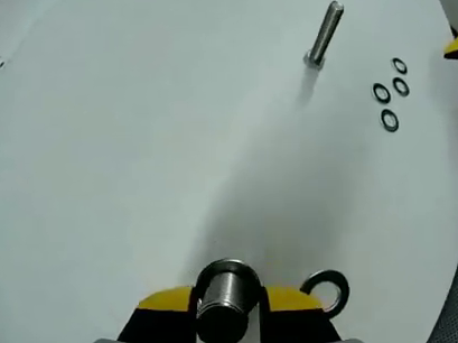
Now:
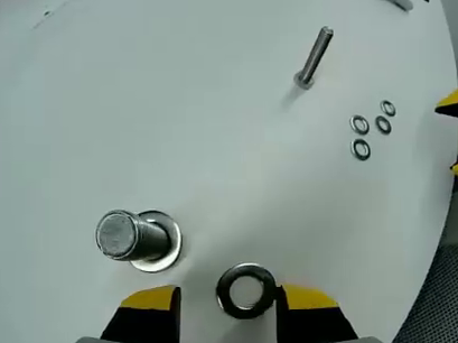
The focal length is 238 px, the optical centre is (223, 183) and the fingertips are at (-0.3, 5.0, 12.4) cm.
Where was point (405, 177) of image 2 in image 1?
[433, 135]
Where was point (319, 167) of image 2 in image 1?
[358, 152]
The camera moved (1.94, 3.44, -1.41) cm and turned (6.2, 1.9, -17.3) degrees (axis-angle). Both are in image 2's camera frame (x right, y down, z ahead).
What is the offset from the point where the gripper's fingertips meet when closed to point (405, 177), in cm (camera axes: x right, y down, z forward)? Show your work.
Match in image 1: (433, 135)
Lens distortion: too large to triangulate
Depth ≈ 16.6 cm
Right of the camera ≈ 16.2 cm
Down from the camera ≈ -0.5 cm
Offset = (right, down, depth) - fingertips = (16.2, -0.5, 16.6) - (-0.3, 5.0, 12.4) = (16.5, -5.5, 4.2) cm
Would the fingertips close on that exact spot? no
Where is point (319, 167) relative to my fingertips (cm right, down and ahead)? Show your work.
Match in image 1: (358, 152)
Lens distortion: noticeable, but triangulation still works here
Without the rotation = (358, 152) rotated by (-6.2, -1.9, 17.3) degrees = (347, 217)
Disparity in y = 217 - 167 = 50 px
Pixels from centre = 217 - 183 = 34 px
Depth = (focal length * move down - pixels from centre * move ahead) / disparity = (238 * 3.44 - 34 * (-1.41)) / 50 = (818.72 - (-47.94)) / 50 = 866.66 / 50 = 17.3 cm
Right of the camera ≈ 7.4 cm
Down from the camera ≈ -1.2 cm
Offset = (right, down, depth) - fingertips = (7.4, -1.2, 17.3) - (-0.3, 5.0, 12.4) = (7.7, -6.2, 4.9) cm
Would the fingertips close on that exact spot? no
